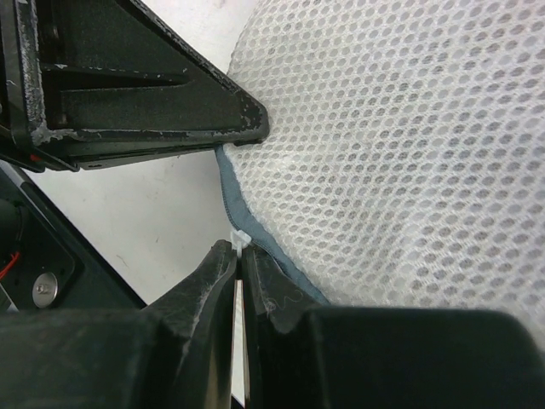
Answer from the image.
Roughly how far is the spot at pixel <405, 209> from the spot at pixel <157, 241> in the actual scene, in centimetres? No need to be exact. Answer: approximately 21 centimetres
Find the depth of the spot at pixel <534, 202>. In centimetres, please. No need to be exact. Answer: approximately 11 centimetres
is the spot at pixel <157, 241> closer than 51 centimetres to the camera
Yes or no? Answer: yes
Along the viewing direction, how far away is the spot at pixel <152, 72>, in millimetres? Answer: approximately 128 millimetres
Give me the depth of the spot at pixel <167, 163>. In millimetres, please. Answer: approximately 302 millimetres
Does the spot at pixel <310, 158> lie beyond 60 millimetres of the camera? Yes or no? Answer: yes
